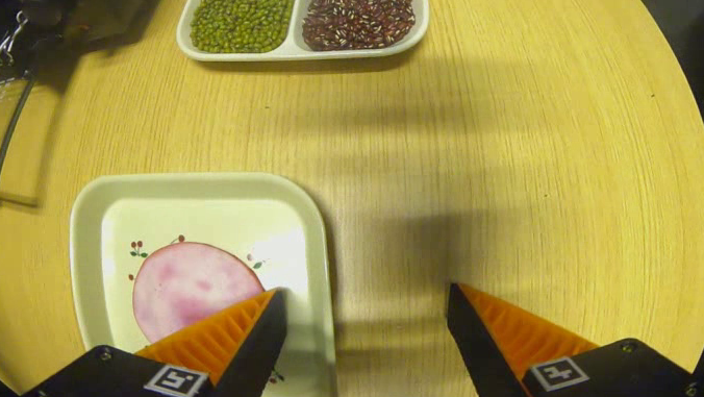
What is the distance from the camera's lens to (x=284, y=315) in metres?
0.147

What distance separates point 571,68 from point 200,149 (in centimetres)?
23.3

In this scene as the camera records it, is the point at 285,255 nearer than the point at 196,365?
No

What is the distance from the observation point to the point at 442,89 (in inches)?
6.54

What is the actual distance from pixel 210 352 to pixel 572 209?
183 millimetres

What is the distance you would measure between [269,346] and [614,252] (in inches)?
7.45

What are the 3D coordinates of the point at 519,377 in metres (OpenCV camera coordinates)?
(0.047, 0.061, 0.075)

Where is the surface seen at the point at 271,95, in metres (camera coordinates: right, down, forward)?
(-0.044, -0.063, 0.169)

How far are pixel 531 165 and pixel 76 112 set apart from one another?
12.03 inches

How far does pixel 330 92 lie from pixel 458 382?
18.9cm

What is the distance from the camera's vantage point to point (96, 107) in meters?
0.175

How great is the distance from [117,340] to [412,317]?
175 mm

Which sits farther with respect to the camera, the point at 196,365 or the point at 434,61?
the point at 434,61

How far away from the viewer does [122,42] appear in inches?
7.21

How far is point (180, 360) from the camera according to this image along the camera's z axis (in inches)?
3.45

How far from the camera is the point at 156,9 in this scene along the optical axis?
186 mm

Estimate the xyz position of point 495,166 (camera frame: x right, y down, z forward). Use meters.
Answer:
(0.073, -0.017, 0.159)

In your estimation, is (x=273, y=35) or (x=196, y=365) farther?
(x=273, y=35)

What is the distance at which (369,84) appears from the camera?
0.168m

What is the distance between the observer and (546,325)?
0.102 m

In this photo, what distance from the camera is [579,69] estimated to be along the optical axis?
164mm
